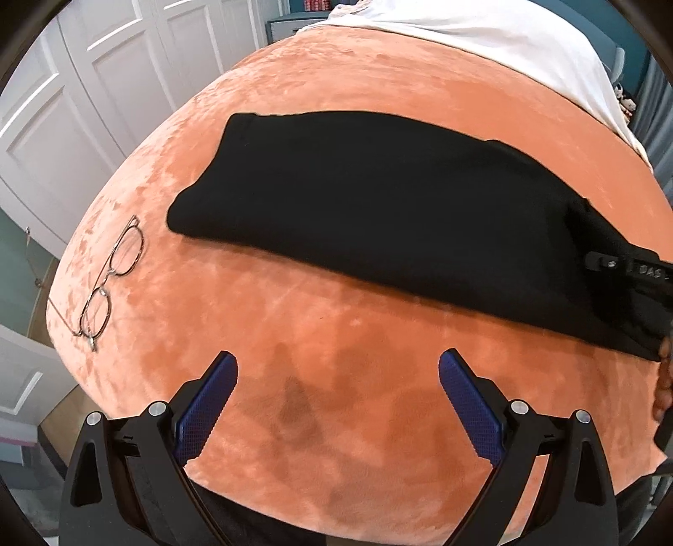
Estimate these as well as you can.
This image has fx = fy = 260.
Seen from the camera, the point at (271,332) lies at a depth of 18.0 centimeters.
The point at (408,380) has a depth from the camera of 16.9 centimeters.
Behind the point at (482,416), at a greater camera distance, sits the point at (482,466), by 6.8 centimeters.
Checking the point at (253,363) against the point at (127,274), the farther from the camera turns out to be the point at (127,274).
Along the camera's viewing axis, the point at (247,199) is 22.0 centimeters out.
